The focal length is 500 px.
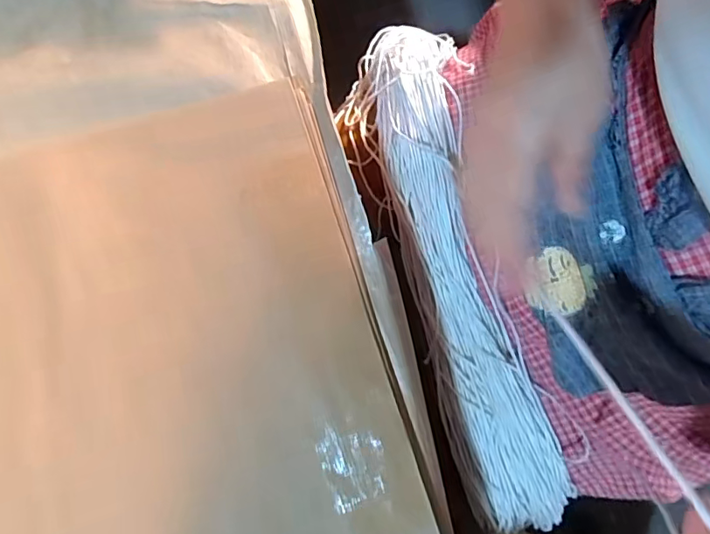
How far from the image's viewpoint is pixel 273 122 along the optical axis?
0.335m

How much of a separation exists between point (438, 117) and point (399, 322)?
18.0 centimetres

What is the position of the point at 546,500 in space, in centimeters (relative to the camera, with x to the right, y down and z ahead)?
(16.1, 19.1, 43.7)

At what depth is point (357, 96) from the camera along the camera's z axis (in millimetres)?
483

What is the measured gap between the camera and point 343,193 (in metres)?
0.332

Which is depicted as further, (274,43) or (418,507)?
(274,43)

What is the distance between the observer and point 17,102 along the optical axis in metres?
0.367

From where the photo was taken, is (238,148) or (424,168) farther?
(424,168)

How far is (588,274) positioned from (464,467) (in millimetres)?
234

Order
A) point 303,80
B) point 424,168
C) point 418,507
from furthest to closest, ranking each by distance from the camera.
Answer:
point 424,168 > point 303,80 > point 418,507

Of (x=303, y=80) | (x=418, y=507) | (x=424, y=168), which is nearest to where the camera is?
(x=418, y=507)

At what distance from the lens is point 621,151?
25.4 cm

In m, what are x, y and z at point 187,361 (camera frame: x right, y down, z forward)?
(-0.100, 0.055, 0.326)

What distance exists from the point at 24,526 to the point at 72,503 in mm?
24

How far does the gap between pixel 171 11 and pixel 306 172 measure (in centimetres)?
16.5

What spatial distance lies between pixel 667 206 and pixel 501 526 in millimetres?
321

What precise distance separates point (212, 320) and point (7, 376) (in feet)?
0.374

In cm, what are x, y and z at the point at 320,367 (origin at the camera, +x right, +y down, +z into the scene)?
(-2.0, 6.0, 32.6)

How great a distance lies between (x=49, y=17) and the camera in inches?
14.57

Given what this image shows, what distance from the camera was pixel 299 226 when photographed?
1.086 ft

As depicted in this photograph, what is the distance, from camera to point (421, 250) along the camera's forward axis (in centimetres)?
44.6

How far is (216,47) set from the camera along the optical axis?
0.357 meters
